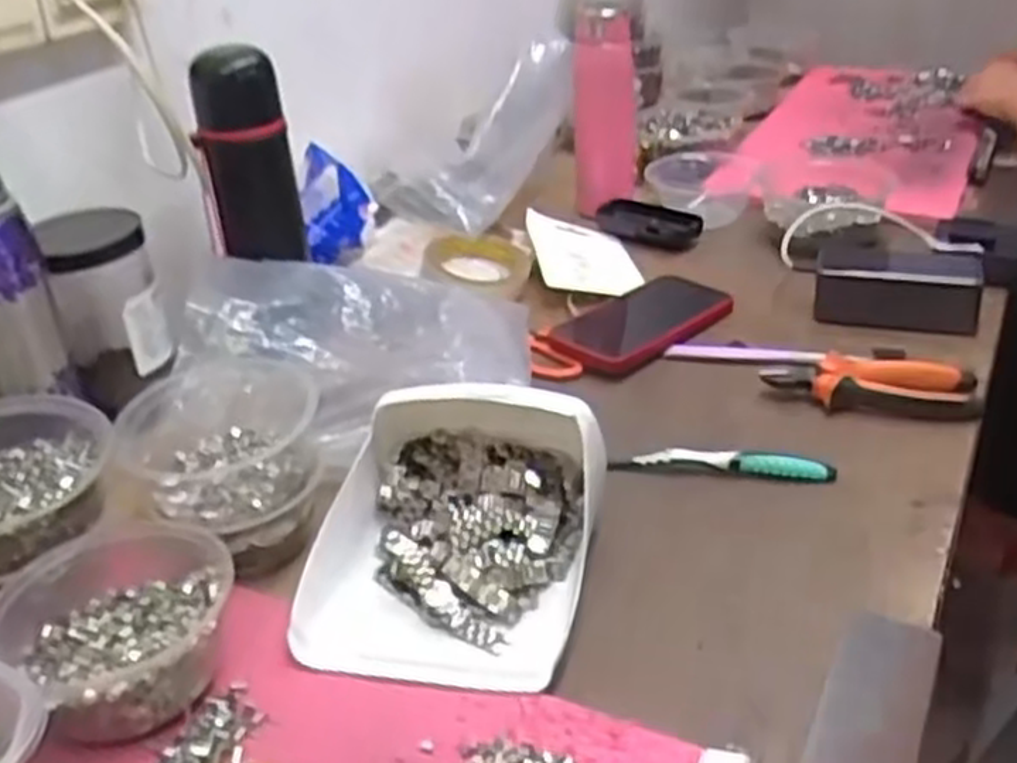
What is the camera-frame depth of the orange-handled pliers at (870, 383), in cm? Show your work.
Edge pixels: (759, 376), (978, 394)
Actual size parallel to the image plane ≈ 16.1 cm
Apparent size = √((978 - 759)² + (394 - 376)²) = 220 px
Focal length ≈ 1000 px
Depth = focal length × actual size / apparent size = 1000 × 16.1 / 220 = 73.2 cm
